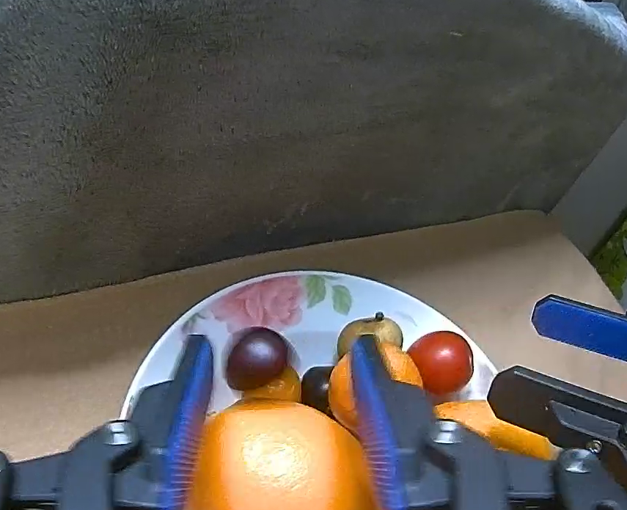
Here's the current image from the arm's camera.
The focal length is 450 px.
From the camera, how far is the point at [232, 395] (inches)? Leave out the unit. 7.0
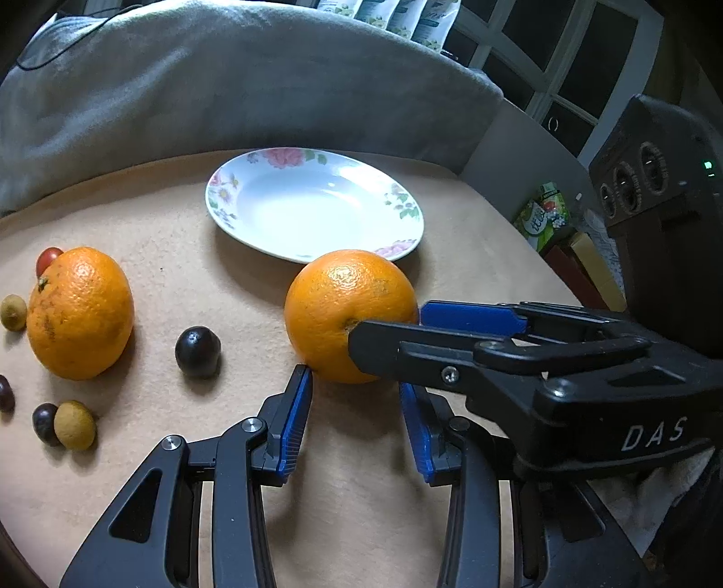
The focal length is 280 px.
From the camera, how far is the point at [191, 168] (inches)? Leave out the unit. 8.5
